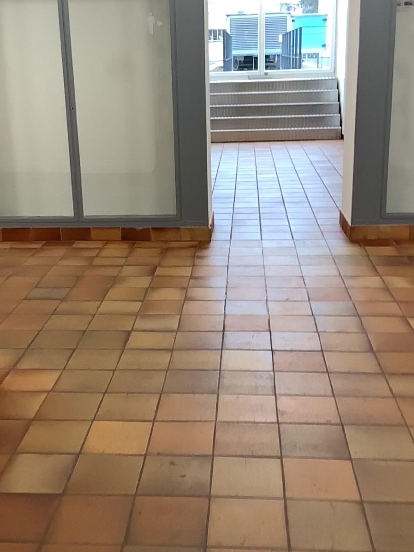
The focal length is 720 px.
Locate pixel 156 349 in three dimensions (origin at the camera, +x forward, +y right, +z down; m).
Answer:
(3.69, -0.26, 0.37)

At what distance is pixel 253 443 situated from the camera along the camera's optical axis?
9.18 ft

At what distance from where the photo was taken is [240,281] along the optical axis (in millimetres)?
4713

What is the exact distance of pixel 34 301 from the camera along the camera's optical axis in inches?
174

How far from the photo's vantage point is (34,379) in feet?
11.0

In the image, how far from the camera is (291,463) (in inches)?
105

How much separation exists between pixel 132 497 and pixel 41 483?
0.34 metres

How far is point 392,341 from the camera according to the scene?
3.72m

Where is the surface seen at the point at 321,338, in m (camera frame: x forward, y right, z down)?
(3.78, 0.60, 0.33)

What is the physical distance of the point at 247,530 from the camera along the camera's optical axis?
230 cm

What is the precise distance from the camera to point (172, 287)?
4618mm

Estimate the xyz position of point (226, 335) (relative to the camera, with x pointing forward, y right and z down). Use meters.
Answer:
(3.85, 0.11, 0.32)

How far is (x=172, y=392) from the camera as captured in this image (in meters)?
3.21
